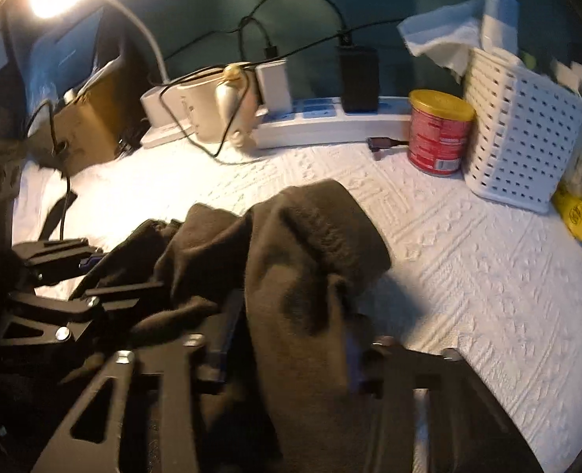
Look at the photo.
Query: In terms of depth, which comes first from the camera: the garment at pixel (309, 241) or pixel (400, 44)?
Result: the garment at pixel (309, 241)
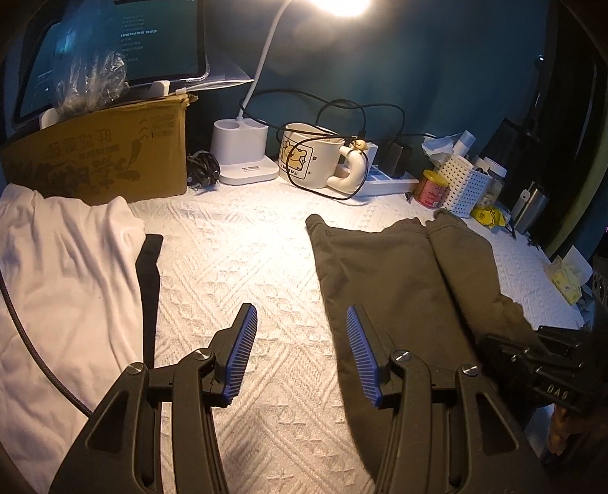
Query: In terms of depth, which comes first from the camera: the dark olive-brown garment at pixel (392, 273) or the black strip at pixel (151, 273)?
Result: the black strip
